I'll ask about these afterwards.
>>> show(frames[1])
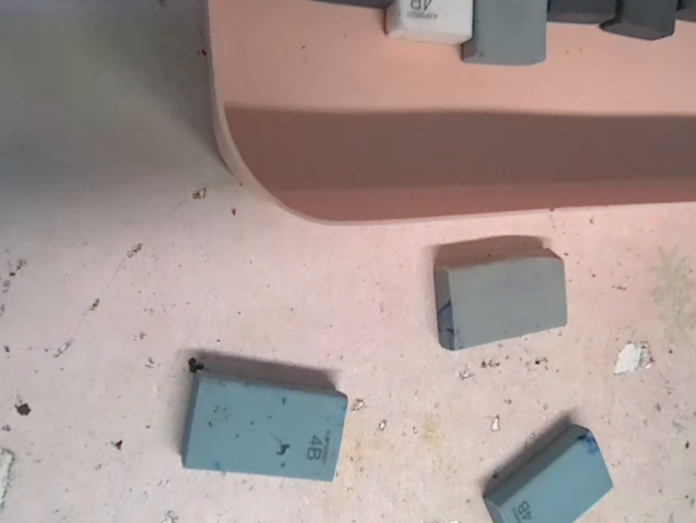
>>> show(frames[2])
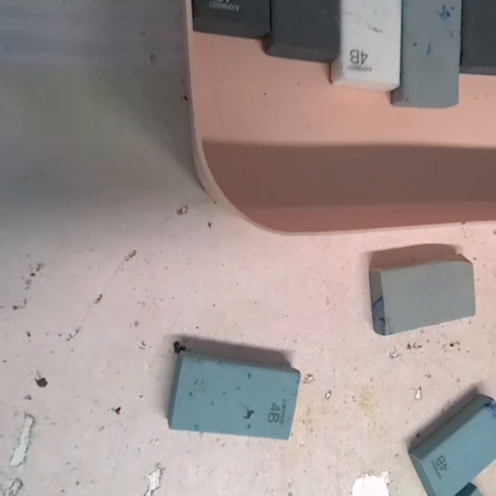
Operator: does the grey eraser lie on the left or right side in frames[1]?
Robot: Right
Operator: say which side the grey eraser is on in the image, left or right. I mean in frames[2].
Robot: Right
